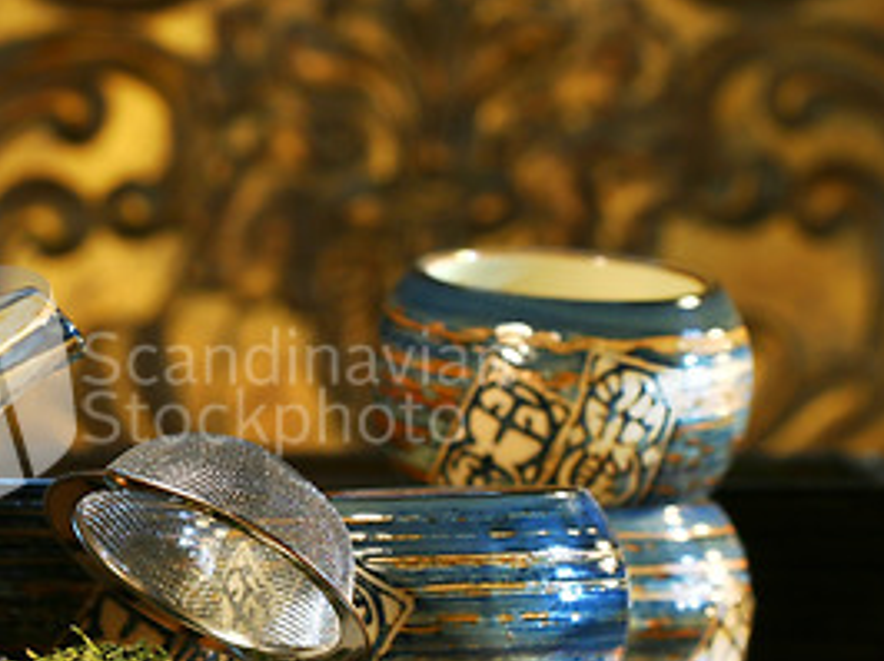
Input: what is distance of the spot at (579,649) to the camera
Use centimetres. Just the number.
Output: 72.0
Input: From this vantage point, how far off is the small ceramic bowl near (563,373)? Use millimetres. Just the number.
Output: 769
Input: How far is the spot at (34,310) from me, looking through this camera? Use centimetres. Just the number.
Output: 73.8
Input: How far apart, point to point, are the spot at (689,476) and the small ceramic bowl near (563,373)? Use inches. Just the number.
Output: 1.6
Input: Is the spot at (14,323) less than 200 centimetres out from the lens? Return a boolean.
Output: true
